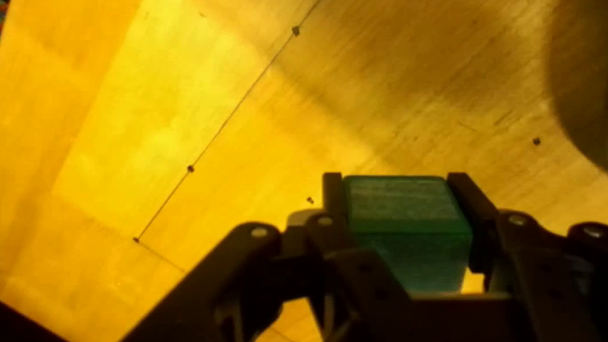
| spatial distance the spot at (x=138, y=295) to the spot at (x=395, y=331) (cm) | 40.1 |
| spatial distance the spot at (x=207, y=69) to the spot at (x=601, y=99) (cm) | 23.1 |
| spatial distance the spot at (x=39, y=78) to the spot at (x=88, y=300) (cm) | 24.0 |
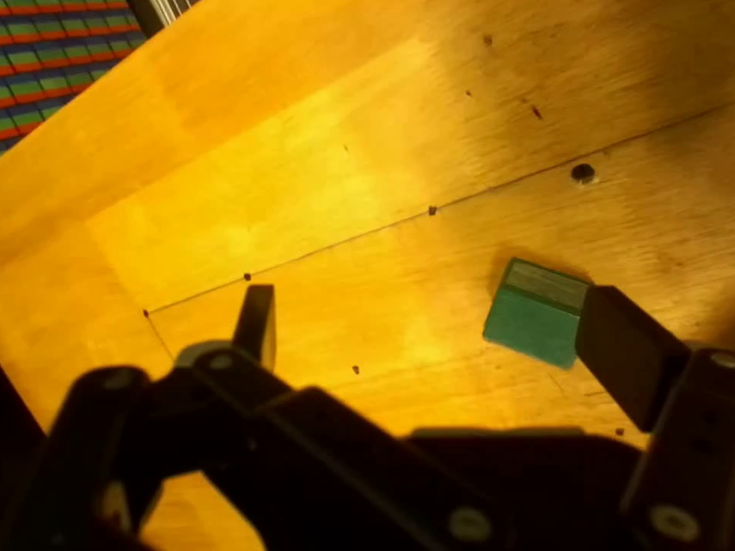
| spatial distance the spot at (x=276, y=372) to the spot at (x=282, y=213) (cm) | 11.5 |
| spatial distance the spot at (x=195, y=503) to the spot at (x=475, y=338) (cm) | 32.4 |
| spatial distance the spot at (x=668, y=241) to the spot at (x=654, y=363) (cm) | 15.1 |
